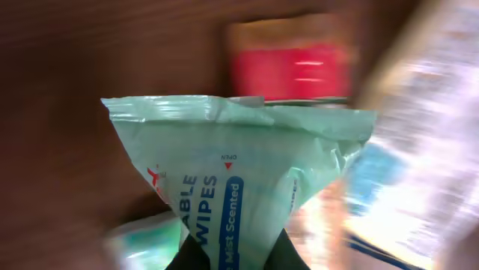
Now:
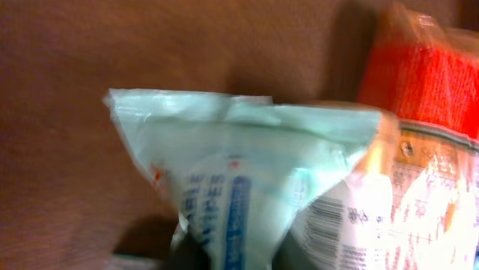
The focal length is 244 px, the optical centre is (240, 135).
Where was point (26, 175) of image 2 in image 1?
[113, 154]
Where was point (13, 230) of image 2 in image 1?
[111, 185]
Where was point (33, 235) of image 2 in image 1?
[120, 188]
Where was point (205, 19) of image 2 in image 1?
[206, 49]
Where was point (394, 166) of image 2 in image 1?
hidden
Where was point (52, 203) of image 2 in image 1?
[128, 169]
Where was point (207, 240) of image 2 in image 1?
on the gripper
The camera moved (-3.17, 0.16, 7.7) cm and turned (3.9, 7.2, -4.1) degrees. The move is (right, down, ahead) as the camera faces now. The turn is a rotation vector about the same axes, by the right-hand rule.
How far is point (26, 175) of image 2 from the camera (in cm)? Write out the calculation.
Same point in image 1: (113, 154)
Lens distortion: small
With the camera's turn undone = (113, 154) rotated by (-3.9, -7.2, 4.1) degrees = (68, 162)
Shift in x = 68 - 26 = 42 px
Pixels from centre = 68 - 240 = -172 px
Depth = (focal length · move right - pixels from centre · move ahead) / shift = (244 · (-3.17) - (-172) · 7.7) / 42 = (-773.48 - (-1324.4)) / 42 = 550.92 / 42 = 13.1 cm
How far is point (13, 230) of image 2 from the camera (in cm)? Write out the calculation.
Same point in image 1: (111, 185)
Lens distortion: small
With the camera's turn undone = (111, 185) rotated by (-3.9, -7.2, 4.1) degrees = (62, 196)
Shift in x = 62 - 13 = 49 px
Pixels from centre = 62 - 240 = -178 px
Depth = (focal length · move right - pixels from centre · move ahead) / shift = (244 · (-3.17) - (-178) · 7.7) / 49 = (-773.48 - (-1370.6)) / 49 = 597.12 / 49 = 12.2 cm
